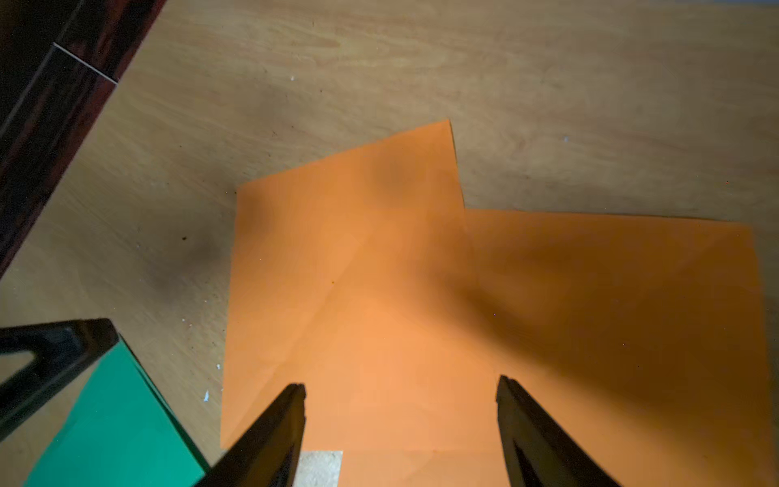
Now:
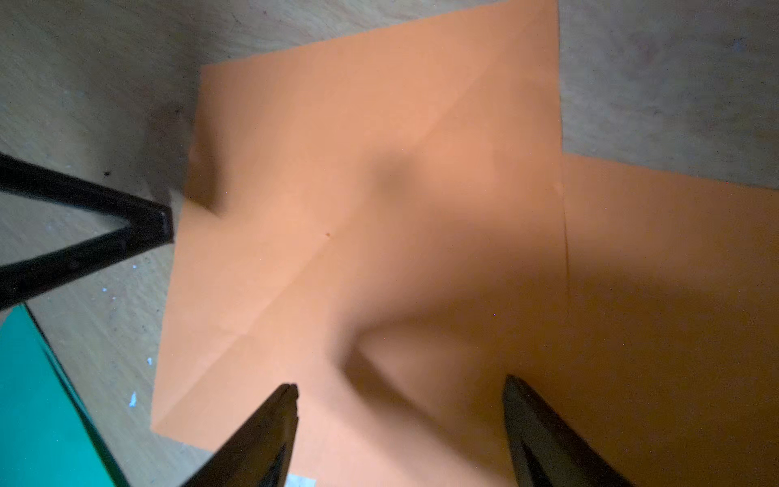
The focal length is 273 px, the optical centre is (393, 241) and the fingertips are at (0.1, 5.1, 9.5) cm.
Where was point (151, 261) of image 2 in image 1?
[217, 296]
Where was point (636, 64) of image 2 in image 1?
[515, 151]
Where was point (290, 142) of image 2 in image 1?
[303, 224]
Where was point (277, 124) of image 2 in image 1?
[293, 213]
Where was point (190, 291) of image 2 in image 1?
[245, 315]
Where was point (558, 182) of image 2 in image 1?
[465, 226]
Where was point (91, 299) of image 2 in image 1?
[173, 328]
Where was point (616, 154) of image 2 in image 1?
[506, 204]
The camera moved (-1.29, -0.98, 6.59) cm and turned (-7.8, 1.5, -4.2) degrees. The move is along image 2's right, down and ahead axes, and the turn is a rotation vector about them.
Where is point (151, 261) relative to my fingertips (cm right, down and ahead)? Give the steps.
Same point in image 1: (217, 296)
Lens distortion: small
With the camera's turn undone = (217, 296) rotated by (7.8, -1.5, 4.2) degrees = (207, 246)
Parallax in x = 207 - 151 = 56 px
Pixels from centre = 207 - 393 = -186 px
Depth = (focal length · move right - pixels from centre · move ahead) / parallax = (273 · (-1.29) - (-186) · 6.59) / 56 = (-352.17 - (-1225.74)) / 56 = 873.57 / 56 = 15.6 cm
Right of the camera = (x - centre x) · depth / focal length = (151 - 393) · 15.6 / 273 = -13.8 cm
Down from the camera = (y - centre y) · depth / focal length = (261 - 241) · 15.6 / 273 = 1.1 cm
Offset = (right, down, depth) - fingertips = (-13.8, 1.1, 15.6) - (0.1, 5.1, 9.5) = (-13.9, -4.0, 6.1) cm
Between the fingers? no
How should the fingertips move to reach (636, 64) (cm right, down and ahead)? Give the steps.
Same point in image 1: (515, 151)
Lens distortion: small
With the camera's turn undone = (515, 151) rotated by (7.8, -1.5, 4.2) degrees = (521, 119)
Parallax in x = 521 - 636 = -115 px
Pixels from centre = 521 - 393 = 128 px
Depth = (focal length · move right - pixels from centre · move ahead) / parallax = (273 · (-1.29) - 128 · 6.59) / (-115) = (-352.17 - 843.52) / (-115) = -1195.69 / (-115) = 10.4 cm
Right of the camera ≈ 9.3 cm
Down from the camera ≈ -6.3 cm
Offset = (right, down, depth) - fingertips = (9.3, -6.3, 10.4) - (0.1, 5.1, 9.5) = (9.2, -11.4, 0.9) cm
Between the fingers? no
